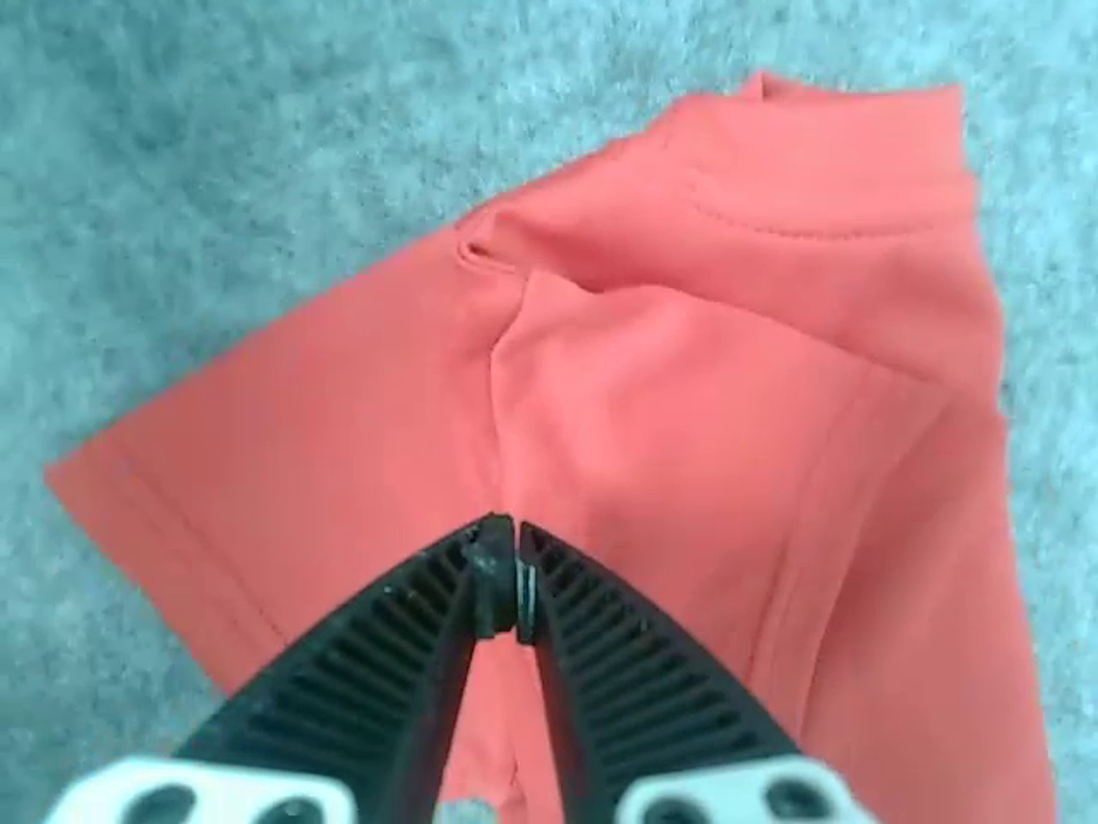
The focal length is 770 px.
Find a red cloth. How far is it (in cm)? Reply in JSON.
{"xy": [707, 352], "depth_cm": 16.9}
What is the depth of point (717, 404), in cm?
17.1
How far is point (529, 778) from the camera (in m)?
0.19
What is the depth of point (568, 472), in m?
0.17
